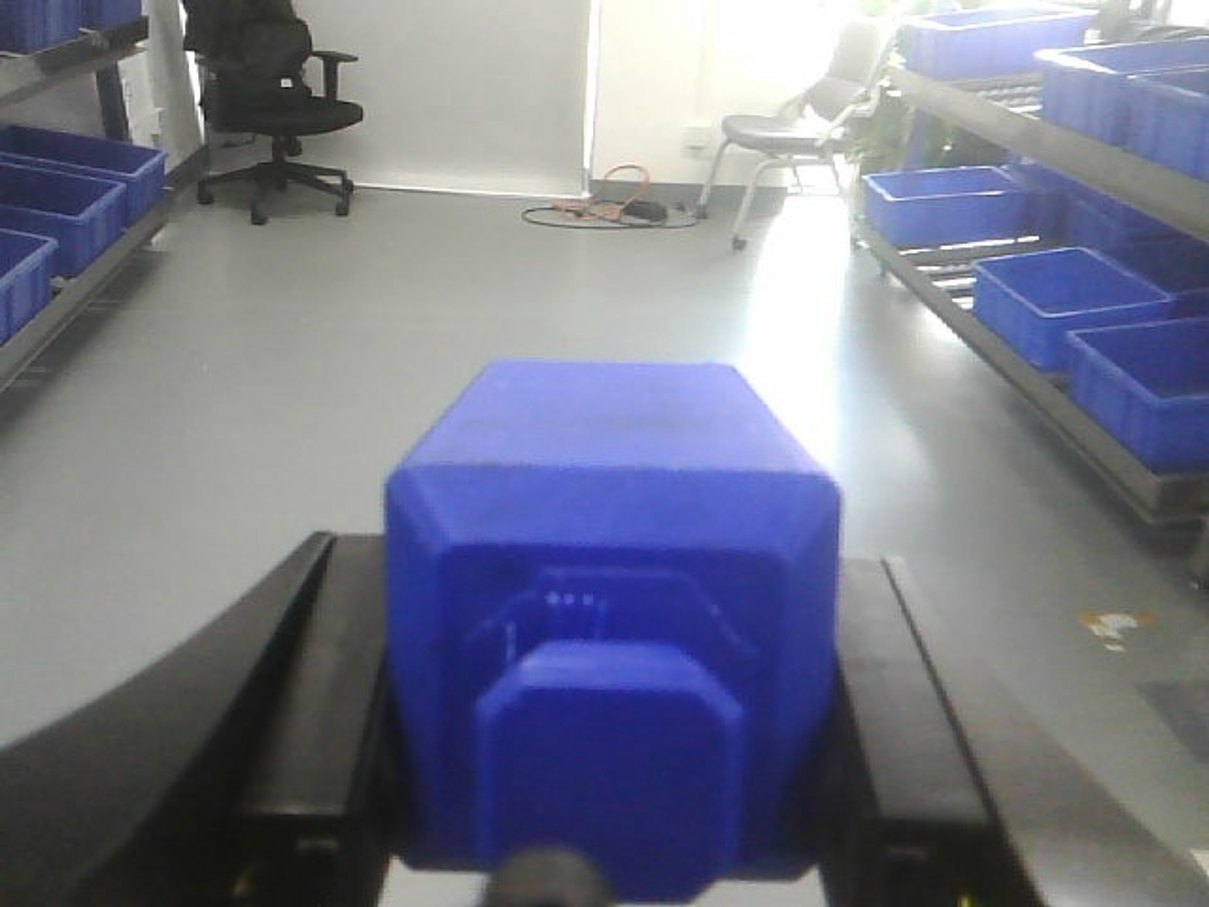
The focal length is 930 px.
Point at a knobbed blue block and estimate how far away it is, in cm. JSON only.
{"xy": [614, 533], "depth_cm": 7.9}
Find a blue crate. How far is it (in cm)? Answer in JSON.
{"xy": [1022, 307], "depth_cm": 221.9}
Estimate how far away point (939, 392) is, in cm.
257.5
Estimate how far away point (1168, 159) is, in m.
1.70
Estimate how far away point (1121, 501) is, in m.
2.11
